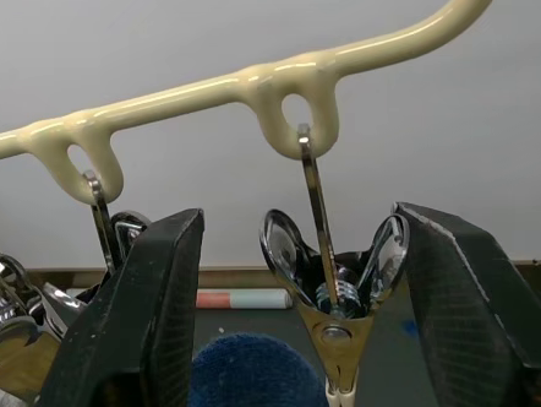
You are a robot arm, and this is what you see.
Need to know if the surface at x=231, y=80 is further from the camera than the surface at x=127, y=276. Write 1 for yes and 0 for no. 1
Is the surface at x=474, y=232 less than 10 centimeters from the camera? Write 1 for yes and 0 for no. 1
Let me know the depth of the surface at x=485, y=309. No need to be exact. 7 centimeters
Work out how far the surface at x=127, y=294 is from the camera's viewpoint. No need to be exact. 7 centimeters
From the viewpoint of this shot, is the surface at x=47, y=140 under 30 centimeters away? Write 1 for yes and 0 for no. 1
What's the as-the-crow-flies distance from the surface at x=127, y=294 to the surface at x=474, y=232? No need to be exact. 6 centimeters
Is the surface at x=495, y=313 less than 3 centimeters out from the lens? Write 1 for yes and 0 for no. 0
